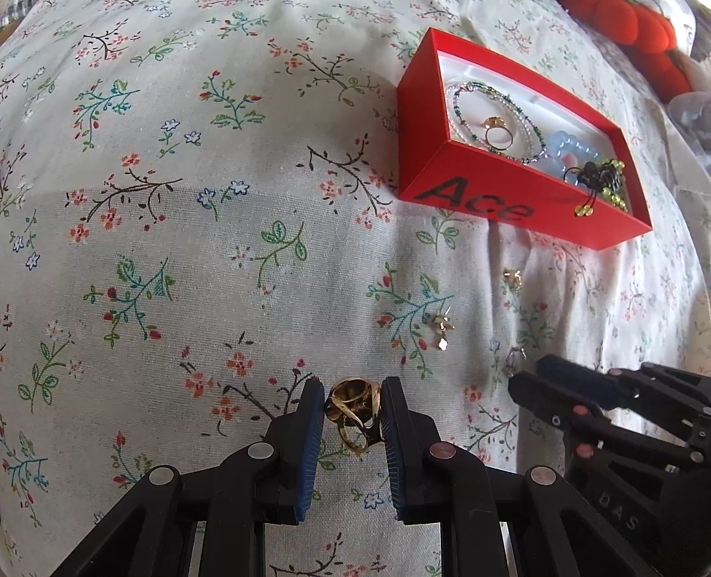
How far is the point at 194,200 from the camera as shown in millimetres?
132

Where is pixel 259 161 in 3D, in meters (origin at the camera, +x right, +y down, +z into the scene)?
(-0.047, -0.067, 0.145)

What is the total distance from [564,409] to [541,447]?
0.057 m

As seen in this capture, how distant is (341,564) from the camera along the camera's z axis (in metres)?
0.114

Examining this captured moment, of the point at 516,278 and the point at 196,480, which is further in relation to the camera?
the point at 516,278

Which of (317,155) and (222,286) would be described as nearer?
(222,286)

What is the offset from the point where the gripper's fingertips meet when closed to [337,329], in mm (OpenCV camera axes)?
(-8, -21, 14)

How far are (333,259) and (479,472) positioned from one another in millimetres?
110

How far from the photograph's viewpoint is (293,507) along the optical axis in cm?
6.1

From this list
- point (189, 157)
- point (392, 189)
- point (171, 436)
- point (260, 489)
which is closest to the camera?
point (260, 489)

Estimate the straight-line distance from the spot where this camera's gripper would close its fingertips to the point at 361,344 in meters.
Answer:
0.022

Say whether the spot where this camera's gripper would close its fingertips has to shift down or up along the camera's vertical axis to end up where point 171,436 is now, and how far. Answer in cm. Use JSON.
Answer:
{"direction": "down", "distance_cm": 2.3}

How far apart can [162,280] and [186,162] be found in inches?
2.39

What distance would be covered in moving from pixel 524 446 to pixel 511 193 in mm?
144

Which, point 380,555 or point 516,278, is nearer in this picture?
point 380,555

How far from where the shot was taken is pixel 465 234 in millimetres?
177

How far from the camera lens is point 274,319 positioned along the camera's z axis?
0.450 ft

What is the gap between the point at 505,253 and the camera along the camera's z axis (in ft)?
0.602

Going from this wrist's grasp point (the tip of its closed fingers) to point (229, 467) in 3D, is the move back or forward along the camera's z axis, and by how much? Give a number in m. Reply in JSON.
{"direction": "back", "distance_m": 0.062}

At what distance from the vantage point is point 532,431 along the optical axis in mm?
161

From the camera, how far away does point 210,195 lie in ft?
0.441

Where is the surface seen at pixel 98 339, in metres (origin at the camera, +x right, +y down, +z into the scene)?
(-0.111, 0.018, 0.108)

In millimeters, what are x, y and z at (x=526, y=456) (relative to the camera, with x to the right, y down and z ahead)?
(102, 94, 158)

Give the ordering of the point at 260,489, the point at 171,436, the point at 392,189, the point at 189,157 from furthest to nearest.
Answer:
the point at 392,189 > the point at 189,157 > the point at 171,436 > the point at 260,489

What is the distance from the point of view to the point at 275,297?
13.9 centimetres

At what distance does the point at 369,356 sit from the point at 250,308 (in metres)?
0.058

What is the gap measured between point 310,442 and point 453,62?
0.207 m
